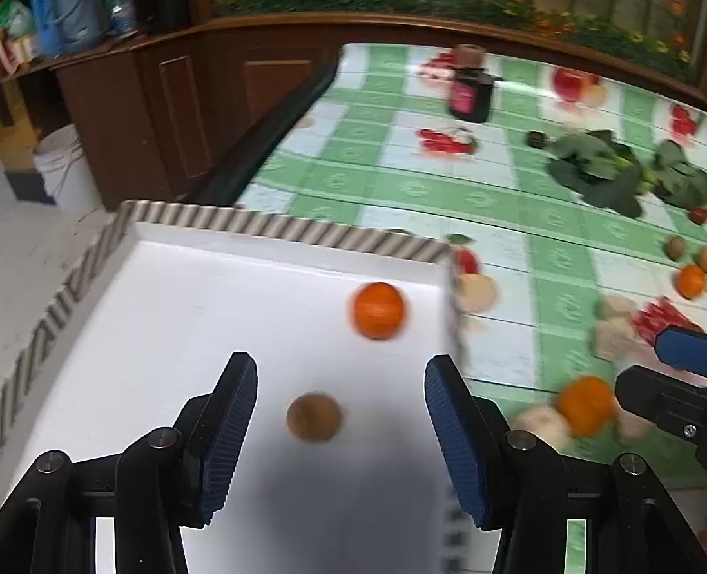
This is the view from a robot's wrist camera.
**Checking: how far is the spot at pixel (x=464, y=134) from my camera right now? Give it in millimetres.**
413

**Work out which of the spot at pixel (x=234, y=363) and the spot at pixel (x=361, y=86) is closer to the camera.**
spot at pixel (x=234, y=363)

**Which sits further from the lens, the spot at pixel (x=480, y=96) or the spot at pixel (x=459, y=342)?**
spot at pixel (x=480, y=96)

